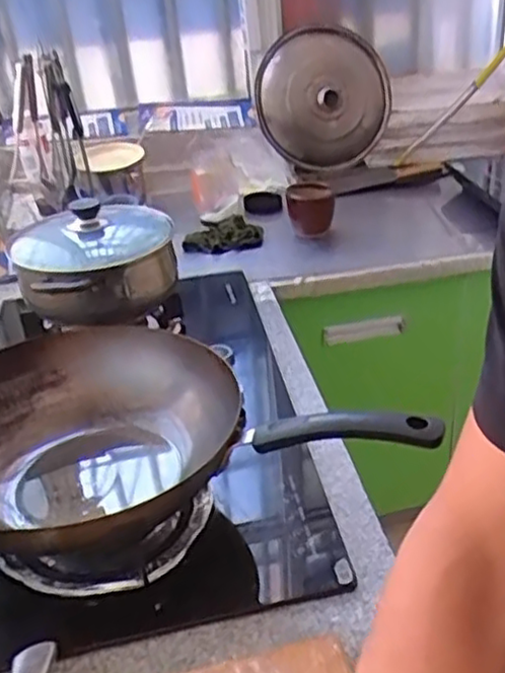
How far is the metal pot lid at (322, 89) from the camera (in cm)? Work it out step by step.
Opposite edges: (322, 26), (322, 170)
Actual size ≈ 34.7 cm
Size in pixels = 170 - 26 = 144 px
Focal length ≈ 710 px
Depth = focal length * actual size / size in pixels = 710 * 34.7 / 144 = 171.1 cm
